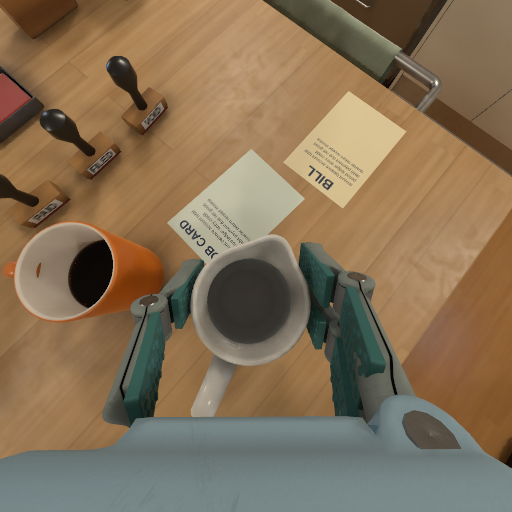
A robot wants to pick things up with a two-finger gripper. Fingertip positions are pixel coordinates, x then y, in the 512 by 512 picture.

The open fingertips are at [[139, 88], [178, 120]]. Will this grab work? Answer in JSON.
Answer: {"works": false, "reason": "finger_hits_object"}

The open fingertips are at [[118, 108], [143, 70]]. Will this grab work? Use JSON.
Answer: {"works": true}

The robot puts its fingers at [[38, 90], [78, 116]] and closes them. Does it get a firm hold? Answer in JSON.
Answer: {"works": false, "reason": "misses"}

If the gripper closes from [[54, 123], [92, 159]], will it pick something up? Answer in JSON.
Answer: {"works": true}

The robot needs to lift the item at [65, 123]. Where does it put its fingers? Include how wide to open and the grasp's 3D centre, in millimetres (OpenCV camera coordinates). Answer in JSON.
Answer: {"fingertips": [[47, 144], [100, 130]], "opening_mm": 61, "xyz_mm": [-209, -136, 239]}

